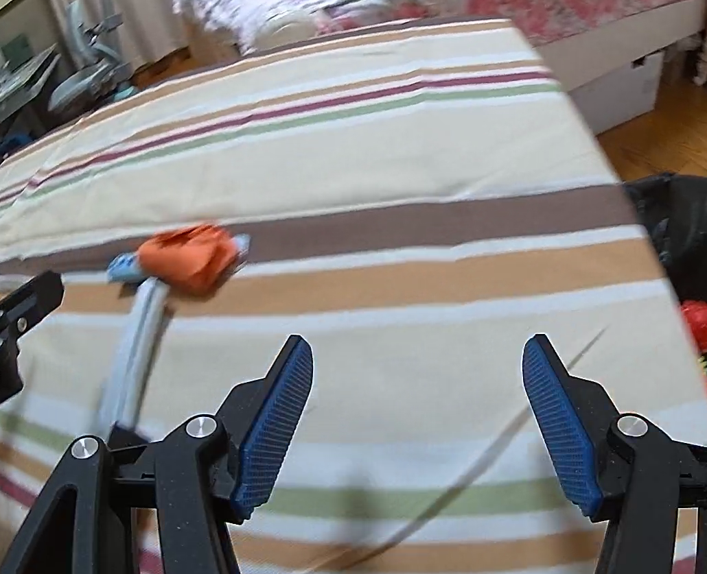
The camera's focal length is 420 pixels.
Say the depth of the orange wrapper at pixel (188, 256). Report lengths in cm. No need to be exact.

21 centimetres.

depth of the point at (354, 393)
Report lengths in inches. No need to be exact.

6 inches.

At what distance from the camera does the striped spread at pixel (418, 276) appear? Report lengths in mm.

185 millimetres.

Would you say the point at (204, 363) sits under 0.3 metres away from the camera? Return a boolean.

True

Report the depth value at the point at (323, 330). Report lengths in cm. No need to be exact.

18 centimetres.

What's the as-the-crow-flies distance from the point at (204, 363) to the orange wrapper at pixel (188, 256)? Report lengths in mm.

56 millimetres.

